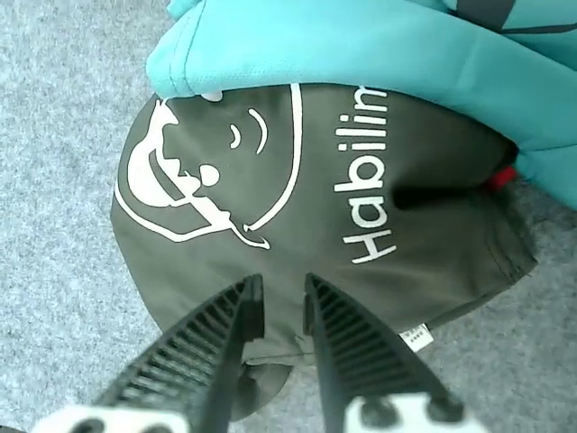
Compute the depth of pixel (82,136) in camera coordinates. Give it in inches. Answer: 12.0 in
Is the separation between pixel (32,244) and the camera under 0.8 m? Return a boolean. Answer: True
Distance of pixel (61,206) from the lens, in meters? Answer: 0.316 m
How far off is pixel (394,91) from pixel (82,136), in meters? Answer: 0.241 m
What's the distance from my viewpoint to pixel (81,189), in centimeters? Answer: 31.0 cm
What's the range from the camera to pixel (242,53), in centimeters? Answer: 17.1 cm
